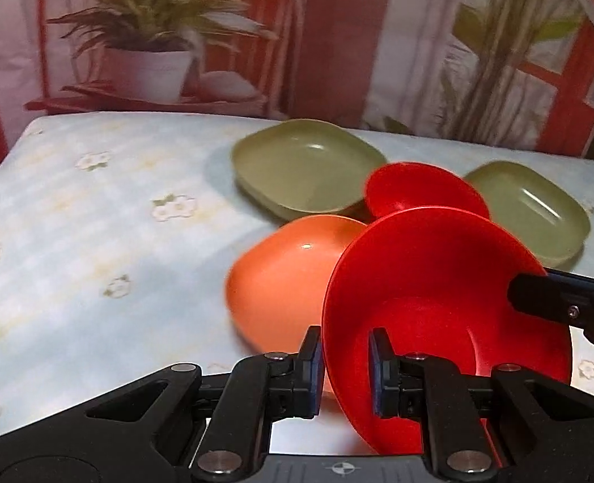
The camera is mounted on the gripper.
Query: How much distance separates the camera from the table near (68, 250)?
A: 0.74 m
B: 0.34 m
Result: B: 0.34 m
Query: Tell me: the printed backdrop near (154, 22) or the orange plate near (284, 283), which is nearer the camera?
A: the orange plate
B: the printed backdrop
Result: A: the orange plate
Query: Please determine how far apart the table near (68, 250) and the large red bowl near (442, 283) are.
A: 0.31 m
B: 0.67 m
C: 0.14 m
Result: A: 0.31 m
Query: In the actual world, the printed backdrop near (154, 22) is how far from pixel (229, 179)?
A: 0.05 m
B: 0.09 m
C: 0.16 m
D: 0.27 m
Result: D: 0.27 m
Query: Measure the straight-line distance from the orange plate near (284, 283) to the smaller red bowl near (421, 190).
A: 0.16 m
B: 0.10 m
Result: A: 0.16 m
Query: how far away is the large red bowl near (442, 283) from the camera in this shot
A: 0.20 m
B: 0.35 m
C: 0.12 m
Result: A: 0.20 m
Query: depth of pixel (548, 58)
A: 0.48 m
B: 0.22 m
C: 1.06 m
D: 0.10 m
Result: A: 0.48 m
